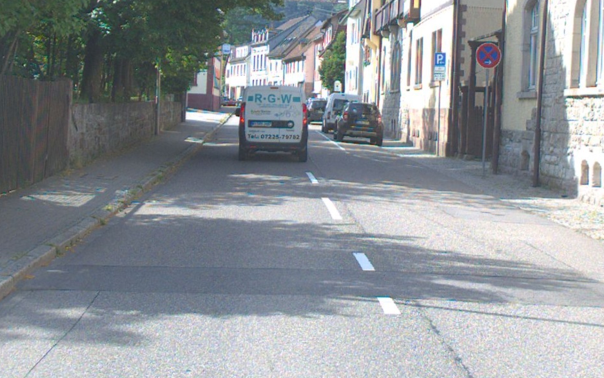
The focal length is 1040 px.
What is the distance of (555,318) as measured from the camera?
780 cm

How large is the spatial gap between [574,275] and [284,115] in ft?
53.2

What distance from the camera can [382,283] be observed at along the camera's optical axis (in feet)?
28.9

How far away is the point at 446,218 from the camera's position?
45.9ft

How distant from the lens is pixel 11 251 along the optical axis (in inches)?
370

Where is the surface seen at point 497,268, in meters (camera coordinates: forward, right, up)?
(10.01, 1.86, -0.71)

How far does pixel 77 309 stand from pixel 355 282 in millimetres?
2405

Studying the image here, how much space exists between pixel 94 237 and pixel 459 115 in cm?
2355

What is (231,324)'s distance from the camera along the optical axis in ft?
23.5

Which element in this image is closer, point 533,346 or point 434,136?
point 533,346

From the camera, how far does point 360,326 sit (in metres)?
7.10

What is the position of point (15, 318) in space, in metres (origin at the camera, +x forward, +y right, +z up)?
(7.09, -1.94, -0.83)

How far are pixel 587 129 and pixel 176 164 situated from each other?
29.5 feet

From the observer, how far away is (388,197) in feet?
54.4

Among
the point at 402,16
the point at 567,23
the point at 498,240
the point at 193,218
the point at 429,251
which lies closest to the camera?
the point at 429,251

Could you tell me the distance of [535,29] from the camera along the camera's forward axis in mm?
23477

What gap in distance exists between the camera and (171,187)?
17.5 meters

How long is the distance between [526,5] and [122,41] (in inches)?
363

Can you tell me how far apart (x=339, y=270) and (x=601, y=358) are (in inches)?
127

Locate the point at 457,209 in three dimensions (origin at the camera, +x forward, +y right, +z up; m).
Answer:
(15.55, 2.32, -0.29)

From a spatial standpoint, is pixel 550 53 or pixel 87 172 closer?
pixel 87 172

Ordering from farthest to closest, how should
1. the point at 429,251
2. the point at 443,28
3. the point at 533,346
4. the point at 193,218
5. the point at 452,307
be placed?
the point at 443,28 > the point at 193,218 > the point at 429,251 > the point at 452,307 > the point at 533,346

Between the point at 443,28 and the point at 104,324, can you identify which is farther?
the point at 443,28
